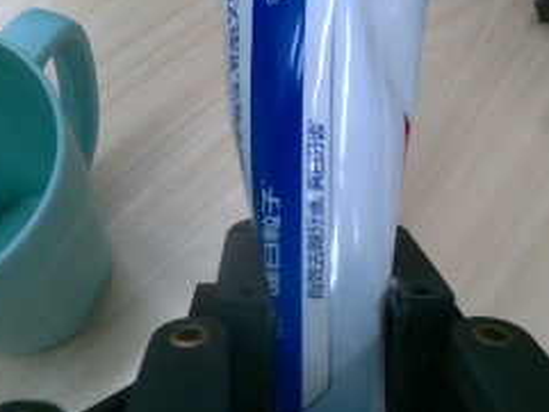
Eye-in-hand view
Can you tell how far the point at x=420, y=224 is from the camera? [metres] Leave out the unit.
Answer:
0.247
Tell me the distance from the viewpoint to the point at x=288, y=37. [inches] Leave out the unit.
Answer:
2.9
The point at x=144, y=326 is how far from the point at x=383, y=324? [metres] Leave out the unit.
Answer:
0.151
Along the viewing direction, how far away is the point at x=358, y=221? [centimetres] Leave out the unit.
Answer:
7.9
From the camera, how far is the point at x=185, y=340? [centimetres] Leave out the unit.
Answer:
7.1
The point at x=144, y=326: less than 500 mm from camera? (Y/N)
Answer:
Y
